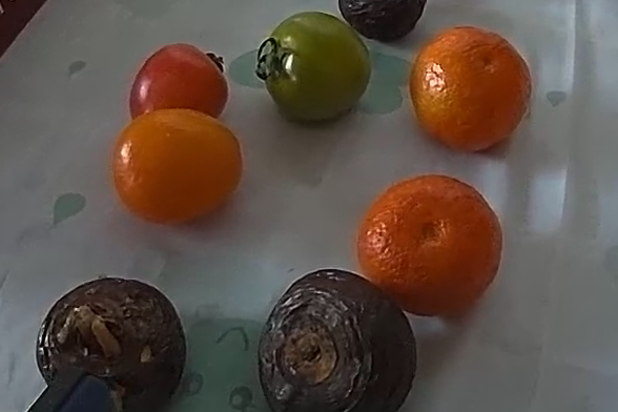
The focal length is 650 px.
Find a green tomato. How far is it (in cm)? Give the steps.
Position in the image: (316, 68)
Endpoints: (285, 19), (344, 113)
Size in the image = √((344 - 285)² + (113 - 19)²) = 111 px
Physical size ≈ 3.7 cm
Depth = focal length · physical size / size in the image = 650 · 3.7 / 111 = 21.7 cm
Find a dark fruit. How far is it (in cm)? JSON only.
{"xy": [334, 357], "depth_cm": 14.7}
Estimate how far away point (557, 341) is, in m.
0.176
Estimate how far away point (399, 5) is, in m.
0.240
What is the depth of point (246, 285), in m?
0.185
